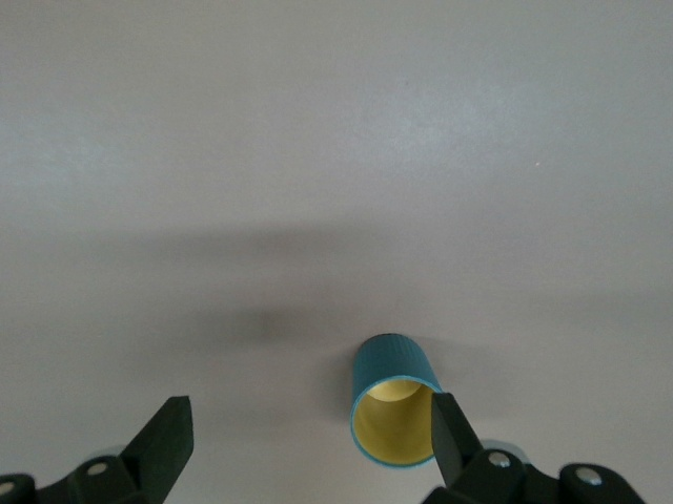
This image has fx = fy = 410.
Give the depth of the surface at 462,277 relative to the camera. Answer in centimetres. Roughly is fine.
39
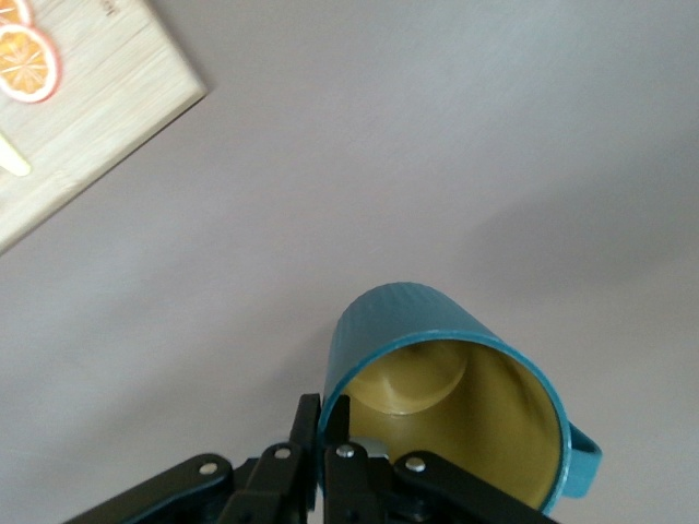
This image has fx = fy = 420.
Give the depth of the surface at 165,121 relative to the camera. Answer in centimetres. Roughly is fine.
34
